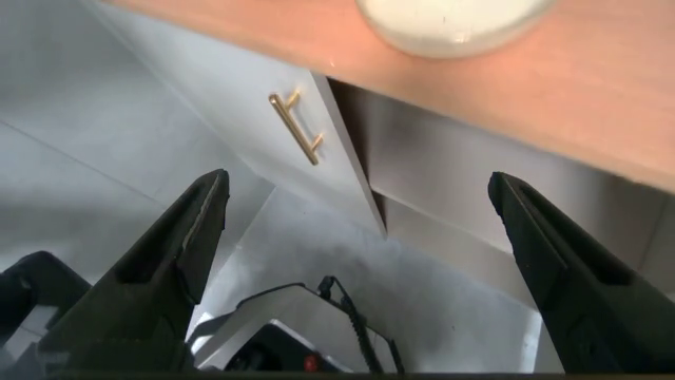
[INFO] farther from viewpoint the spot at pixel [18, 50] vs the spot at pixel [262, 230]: The spot at pixel [262, 230].
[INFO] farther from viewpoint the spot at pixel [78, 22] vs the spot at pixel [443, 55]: The spot at pixel [78, 22].
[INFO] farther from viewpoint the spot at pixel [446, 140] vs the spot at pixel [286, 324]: The spot at pixel [286, 324].
